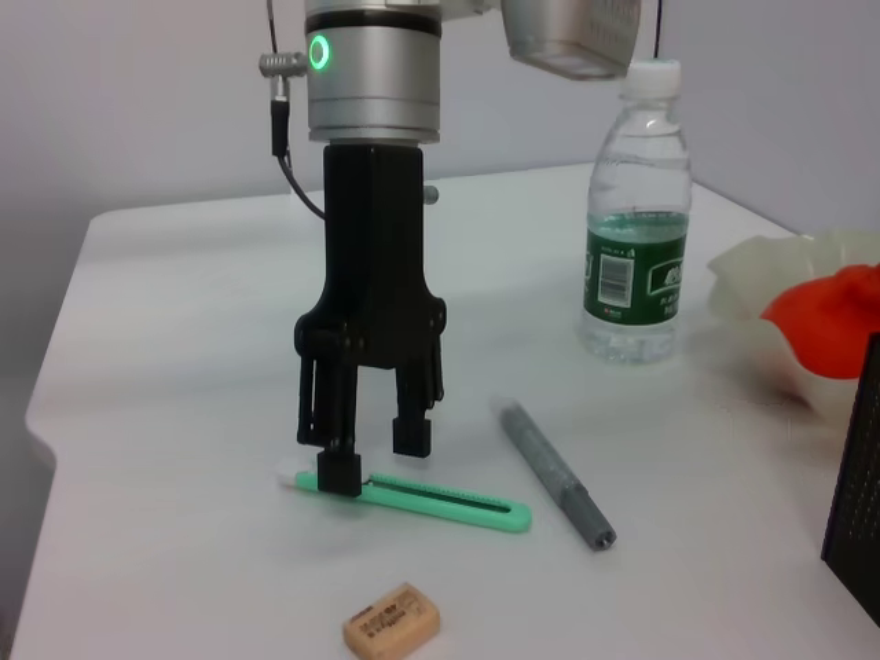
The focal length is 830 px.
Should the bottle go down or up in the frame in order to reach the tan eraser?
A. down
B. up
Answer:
A.
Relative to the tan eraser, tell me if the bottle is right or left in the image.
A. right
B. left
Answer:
A.
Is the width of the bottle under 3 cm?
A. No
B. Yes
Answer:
A.
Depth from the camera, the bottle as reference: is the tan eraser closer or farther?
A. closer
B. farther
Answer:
A.
